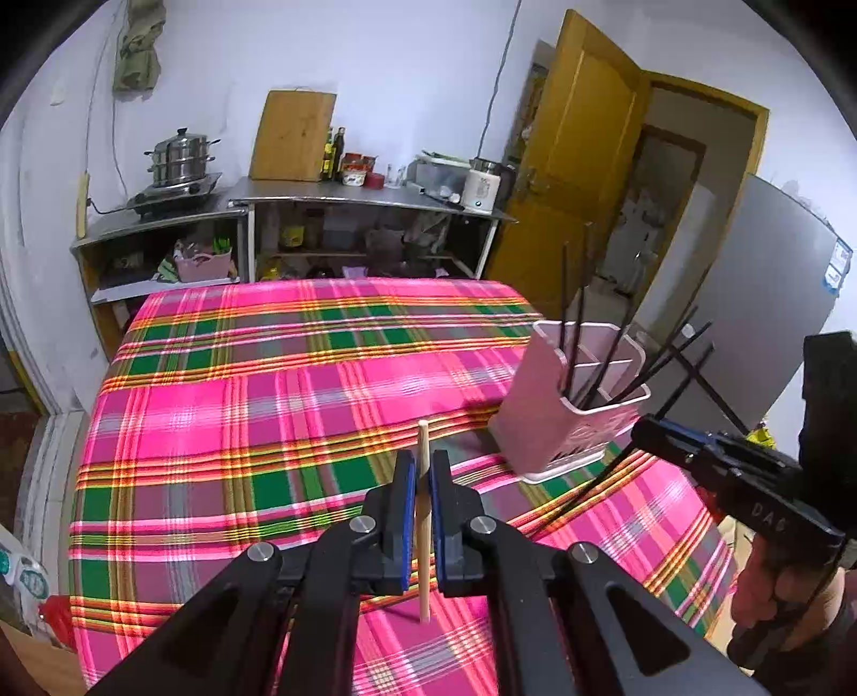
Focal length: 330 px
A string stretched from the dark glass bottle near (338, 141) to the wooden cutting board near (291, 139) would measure 0.22 meters.
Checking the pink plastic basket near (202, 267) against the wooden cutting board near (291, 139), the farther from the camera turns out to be the wooden cutting board.
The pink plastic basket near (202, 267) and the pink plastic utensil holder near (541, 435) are 1.19 meters apart.
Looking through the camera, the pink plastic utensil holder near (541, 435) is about 0.31 meters away.
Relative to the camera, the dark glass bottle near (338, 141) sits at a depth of 1.18 meters.
